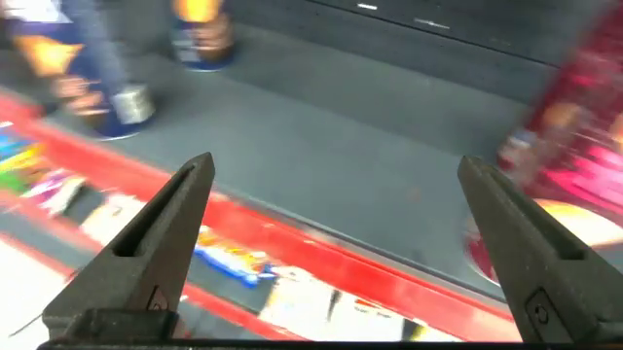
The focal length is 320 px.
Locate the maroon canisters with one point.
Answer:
(574, 126)

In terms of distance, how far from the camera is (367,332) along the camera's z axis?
586 mm

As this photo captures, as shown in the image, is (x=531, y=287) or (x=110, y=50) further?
(x=110, y=50)

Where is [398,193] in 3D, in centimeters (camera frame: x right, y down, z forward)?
(8.0, 1.4, 29.7)

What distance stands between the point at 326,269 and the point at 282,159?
0.112 metres

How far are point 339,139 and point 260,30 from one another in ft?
0.825

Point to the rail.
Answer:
[291, 242]

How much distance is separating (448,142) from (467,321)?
0.597ft

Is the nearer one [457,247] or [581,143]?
[581,143]

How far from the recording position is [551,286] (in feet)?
0.246

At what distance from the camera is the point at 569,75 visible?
25.7 cm

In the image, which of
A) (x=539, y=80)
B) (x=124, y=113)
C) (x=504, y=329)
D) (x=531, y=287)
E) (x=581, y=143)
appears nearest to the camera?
(x=531, y=287)

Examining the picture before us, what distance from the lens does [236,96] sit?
372mm

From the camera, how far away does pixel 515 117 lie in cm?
38.9

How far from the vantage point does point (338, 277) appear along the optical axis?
26.4 cm

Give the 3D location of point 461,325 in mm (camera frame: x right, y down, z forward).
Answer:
(116, 114, 250)

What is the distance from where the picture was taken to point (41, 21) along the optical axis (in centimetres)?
22.2

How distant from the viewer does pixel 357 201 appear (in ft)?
0.941

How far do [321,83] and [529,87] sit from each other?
26.8 centimetres
